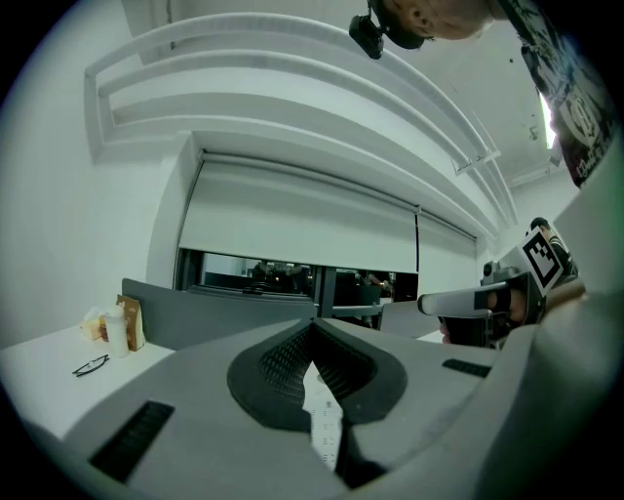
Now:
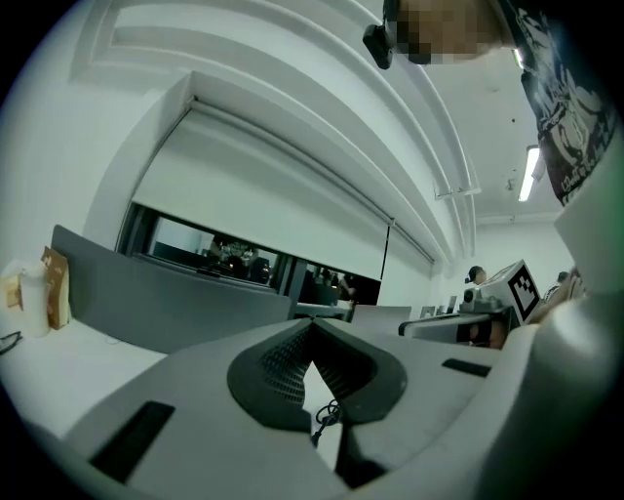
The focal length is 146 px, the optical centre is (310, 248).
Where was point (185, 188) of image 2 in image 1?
[220, 229]
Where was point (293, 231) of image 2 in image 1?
[317, 244]
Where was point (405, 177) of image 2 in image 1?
[417, 161]
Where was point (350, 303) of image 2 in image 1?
[391, 300]
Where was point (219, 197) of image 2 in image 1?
[249, 229]
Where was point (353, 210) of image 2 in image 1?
[372, 209]
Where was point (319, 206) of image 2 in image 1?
[337, 215]
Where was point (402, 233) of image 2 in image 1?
[432, 218]
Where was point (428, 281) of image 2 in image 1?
[474, 262]
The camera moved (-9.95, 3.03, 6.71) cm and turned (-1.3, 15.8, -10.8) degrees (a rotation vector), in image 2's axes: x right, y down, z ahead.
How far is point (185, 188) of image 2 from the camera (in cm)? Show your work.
Same point in image 1: (220, 229)
Lens distortion: too large to triangulate
Depth by eye ≈ 50.5 cm
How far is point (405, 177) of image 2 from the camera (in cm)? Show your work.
Same point in image 1: (417, 161)
Lens distortion: too large to triangulate
Depth by eye ≈ 99.0 cm
